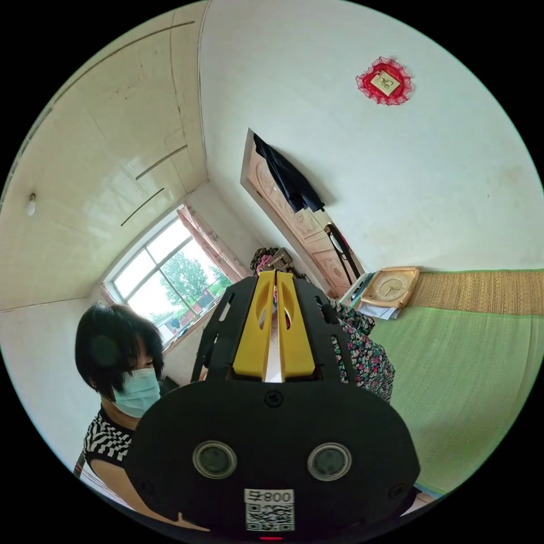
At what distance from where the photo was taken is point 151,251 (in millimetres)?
3000

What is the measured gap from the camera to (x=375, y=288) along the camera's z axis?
3.184 feet

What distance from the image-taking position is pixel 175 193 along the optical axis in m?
2.474

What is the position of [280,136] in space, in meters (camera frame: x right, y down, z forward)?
(0.050, -1.037, 0.910)

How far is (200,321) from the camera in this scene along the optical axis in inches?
120.96

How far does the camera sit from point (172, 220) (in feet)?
9.926

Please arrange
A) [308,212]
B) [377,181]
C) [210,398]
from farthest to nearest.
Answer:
[308,212] > [377,181] > [210,398]

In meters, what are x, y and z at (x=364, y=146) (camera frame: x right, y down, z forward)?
(0.466, -0.665, 0.571)

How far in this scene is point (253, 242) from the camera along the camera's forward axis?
120.44 inches

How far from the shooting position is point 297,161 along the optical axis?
1.007 m

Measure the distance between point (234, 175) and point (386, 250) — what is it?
6.766ft

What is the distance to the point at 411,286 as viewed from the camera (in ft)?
2.367

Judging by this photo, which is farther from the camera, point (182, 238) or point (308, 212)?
point (182, 238)

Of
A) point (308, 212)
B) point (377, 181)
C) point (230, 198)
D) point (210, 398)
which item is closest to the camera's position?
point (210, 398)

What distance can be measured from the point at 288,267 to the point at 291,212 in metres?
0.938

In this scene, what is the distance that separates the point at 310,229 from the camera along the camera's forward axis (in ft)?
5.477

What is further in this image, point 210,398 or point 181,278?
point 181,278

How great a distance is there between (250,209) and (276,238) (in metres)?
0.645

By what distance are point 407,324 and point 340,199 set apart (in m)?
0.892

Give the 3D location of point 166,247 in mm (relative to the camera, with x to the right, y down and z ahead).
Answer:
(-2382, -645, 3072)

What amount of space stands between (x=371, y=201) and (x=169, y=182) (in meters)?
2.912

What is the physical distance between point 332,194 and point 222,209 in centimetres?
251.0
